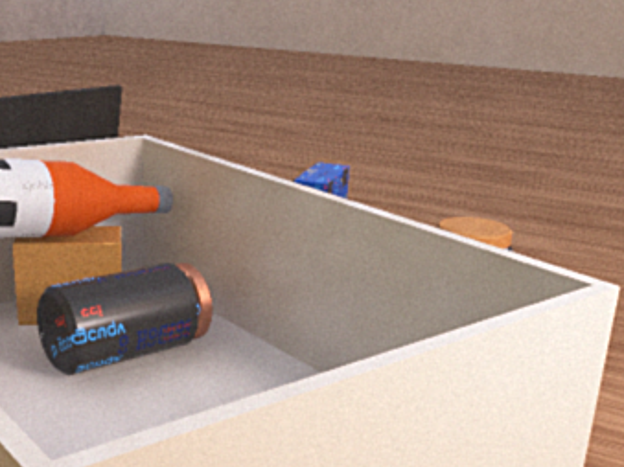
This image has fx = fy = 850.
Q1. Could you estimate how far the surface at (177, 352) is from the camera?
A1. 0.815 m

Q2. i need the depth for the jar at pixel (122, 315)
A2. 0.742 m

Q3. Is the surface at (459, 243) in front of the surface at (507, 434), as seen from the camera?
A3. no

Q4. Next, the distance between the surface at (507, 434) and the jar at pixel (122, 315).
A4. 0.367 m

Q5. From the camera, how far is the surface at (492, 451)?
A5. 0.515 m

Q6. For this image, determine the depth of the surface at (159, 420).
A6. 0.685 m

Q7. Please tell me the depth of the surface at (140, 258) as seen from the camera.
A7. 1.014 m

